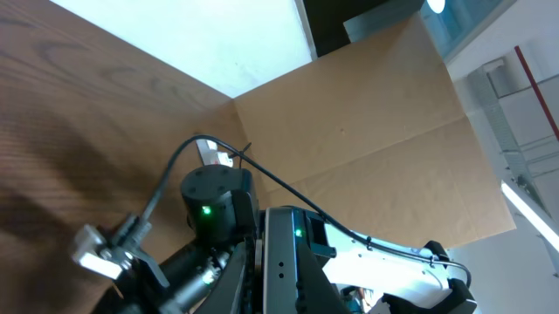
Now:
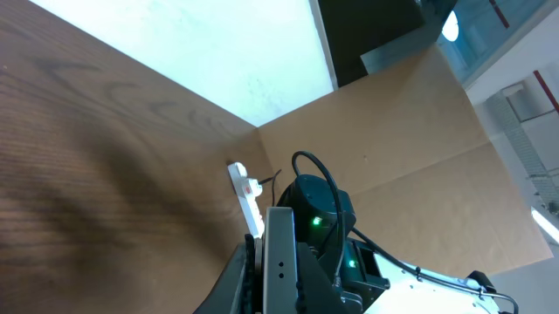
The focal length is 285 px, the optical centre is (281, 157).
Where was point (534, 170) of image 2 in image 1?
[507, 145]
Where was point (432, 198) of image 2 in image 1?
[407, 172]
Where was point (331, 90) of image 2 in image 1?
[309, 60]
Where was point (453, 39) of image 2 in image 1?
[439, 11]
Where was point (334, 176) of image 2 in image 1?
[310, 150]
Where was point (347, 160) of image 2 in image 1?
[324, 134]
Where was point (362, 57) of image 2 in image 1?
[345, 24]
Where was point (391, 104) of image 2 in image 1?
[371, 76]
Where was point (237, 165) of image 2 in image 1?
[206, 139]
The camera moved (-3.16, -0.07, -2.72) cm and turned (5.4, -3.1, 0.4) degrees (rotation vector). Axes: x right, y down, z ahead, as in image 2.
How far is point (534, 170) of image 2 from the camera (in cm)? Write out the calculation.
Same point in image 1: (507, 145)
Lens distortion: small
Without the rotation = (507, 145) rotated by (-5.4, 3.1, -0.4) degrees = (533, 170)
Disparity in x = 533 - 534 = -1 px, too small to triangulate
Depth ≈ 283.9 cm
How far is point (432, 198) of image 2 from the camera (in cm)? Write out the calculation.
Same point in image 1: (407, 172)
Lens distortion: small
Without the rotation = (407, 172) rotated by (-5.4, 3.1, -0.4) degrees = (427, 199)
Disparity in x = 427 - 432 = -5 px, too small to triangulate
Depth ≈ 99.7 cm
